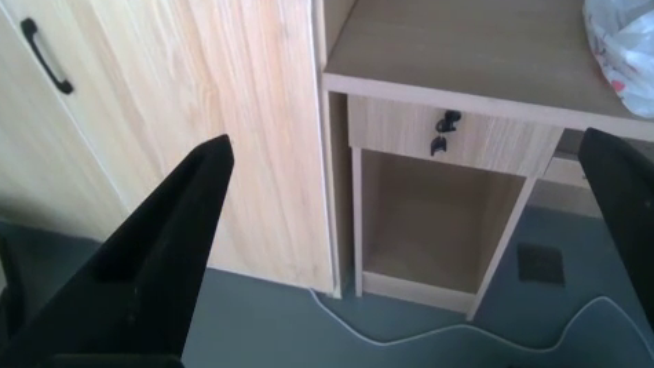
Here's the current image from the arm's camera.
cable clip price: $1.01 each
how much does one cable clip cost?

one cable clip costs $1.01.

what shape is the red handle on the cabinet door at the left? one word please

it's black, not red, and it's a bar shape

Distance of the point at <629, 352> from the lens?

0.993 m.

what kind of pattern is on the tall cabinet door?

light wood grain

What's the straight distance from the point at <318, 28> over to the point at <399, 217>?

0.644 m.

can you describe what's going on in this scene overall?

it's a view down at some wooden furniture on a grey-blue floor, with a tall cabinet on the left and a desk with an open compartment on the right. a pale cable runs across the floor and a plastic bag sits on the desktop. two dark gripper fingers frame the view.

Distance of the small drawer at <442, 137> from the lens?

0.606 m.

